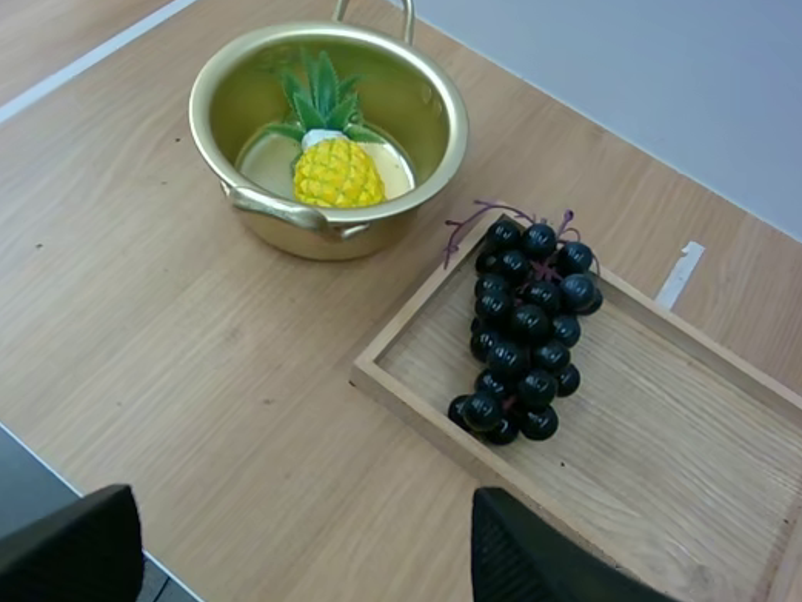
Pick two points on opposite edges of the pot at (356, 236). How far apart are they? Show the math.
Real size: about 15.8 cm
Edge pixels: (278, 25), (394, 240)
Size in the image = sqrt((394 - 278)^2 + (240 - 25)^2) = 244 px
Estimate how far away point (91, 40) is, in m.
0.457
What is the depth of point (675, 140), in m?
0.453
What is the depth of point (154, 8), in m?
0.481
